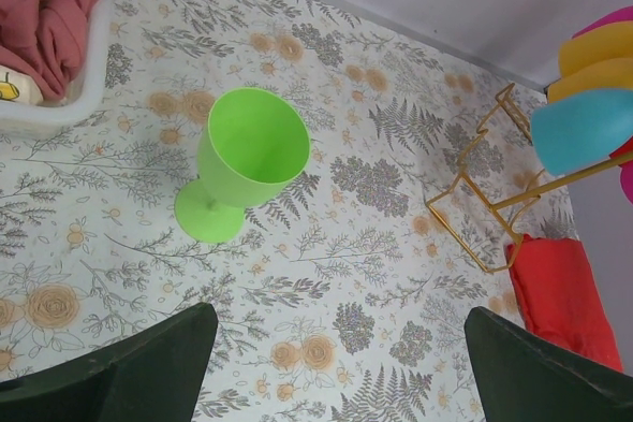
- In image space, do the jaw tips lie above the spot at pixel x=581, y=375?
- Yes
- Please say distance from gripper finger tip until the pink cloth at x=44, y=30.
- Roughly 338 millimeters
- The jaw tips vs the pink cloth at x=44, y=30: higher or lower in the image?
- Lower
